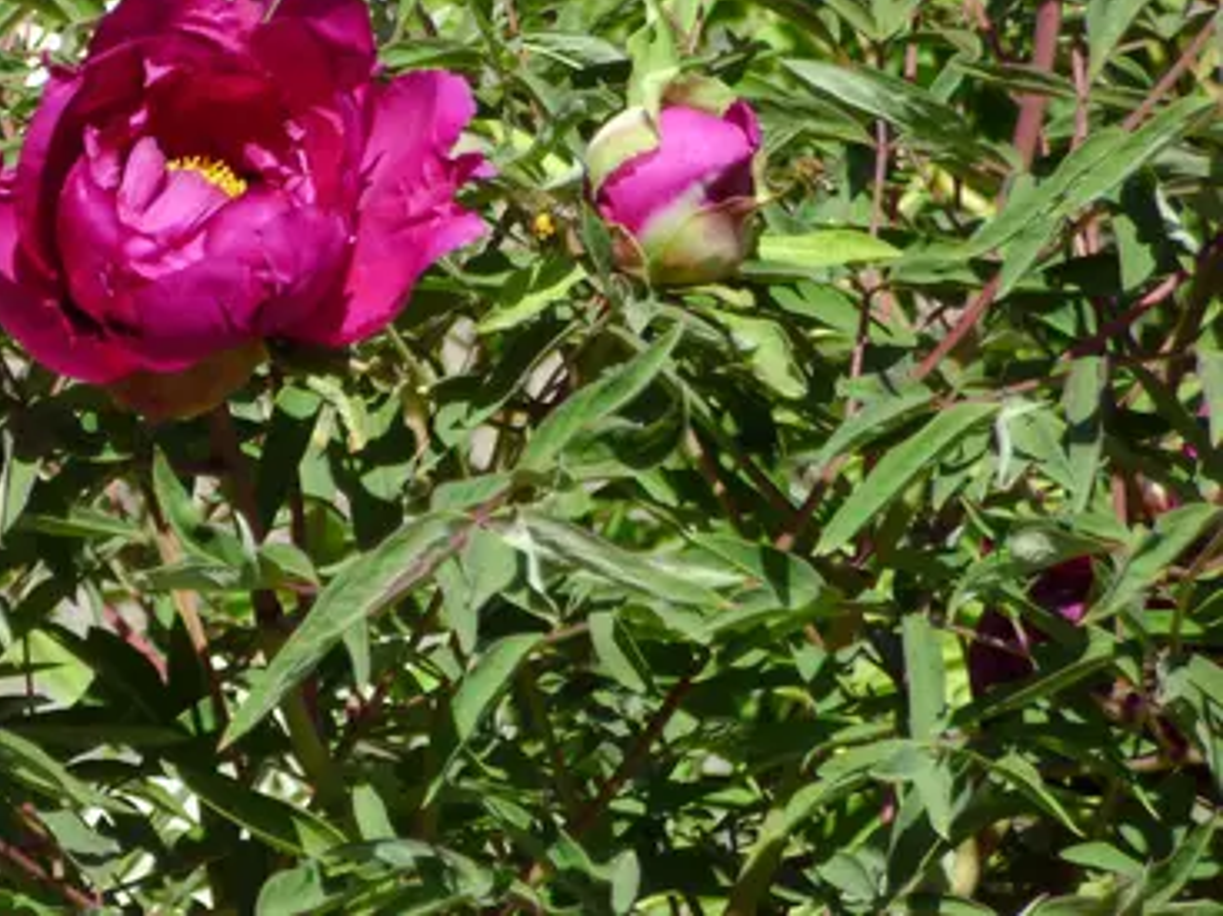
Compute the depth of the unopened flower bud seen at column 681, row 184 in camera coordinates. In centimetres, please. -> Close to 125.3 cm.
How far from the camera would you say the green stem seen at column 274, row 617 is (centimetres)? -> Depth: 130.9 cm.
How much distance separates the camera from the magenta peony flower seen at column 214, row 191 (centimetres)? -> Its depth is about 121.1 cm.
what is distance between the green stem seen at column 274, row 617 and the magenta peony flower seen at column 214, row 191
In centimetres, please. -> Best guess: 15.4 cm.
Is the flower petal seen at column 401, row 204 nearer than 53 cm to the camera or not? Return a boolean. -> False
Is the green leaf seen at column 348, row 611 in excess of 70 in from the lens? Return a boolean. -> False
